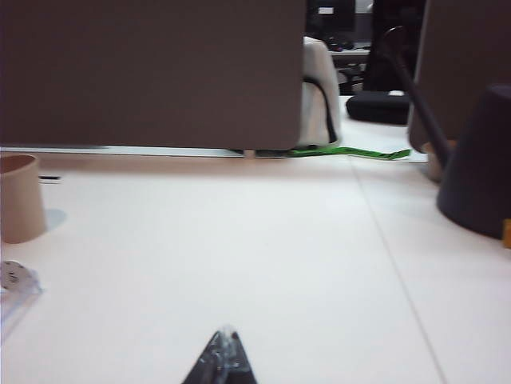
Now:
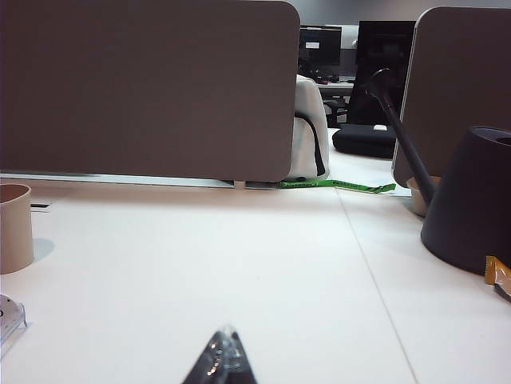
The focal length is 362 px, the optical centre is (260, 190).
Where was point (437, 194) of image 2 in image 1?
[453, 158]
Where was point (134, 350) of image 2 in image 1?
[144, 313]
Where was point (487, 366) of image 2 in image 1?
[502, 329]
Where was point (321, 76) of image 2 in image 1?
[335, 43]
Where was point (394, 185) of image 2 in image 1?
[408, 150]
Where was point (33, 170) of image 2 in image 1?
[43, 144]
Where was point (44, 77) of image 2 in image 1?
[48, 47]
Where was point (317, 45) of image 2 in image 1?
[331, 10]
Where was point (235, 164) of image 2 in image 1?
[245, 133]
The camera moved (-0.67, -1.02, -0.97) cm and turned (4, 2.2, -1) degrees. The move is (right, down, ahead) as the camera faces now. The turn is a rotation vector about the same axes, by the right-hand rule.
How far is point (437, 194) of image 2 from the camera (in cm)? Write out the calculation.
In image 1: (453, 158)
Lens distortion: small
Corrected for the turn = (453, 158) rotated by (-4, -2.2, 1) degrees = (435, 187)
Disparity in y = 187 - 194 = -7 px, too small to triangulate
Depth ≈ 51.9 cm
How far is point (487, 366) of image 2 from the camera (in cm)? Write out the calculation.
In image 1: (502, 329)
Lens distortion: small
Corrected for the turn = (502, 329) rotated by (-4, -2.2, 1) degrees = (487, 359)
Disparity in y = 359 - 366 = -7 px, too small to triangulate
Depth ≈ 32.3 cm
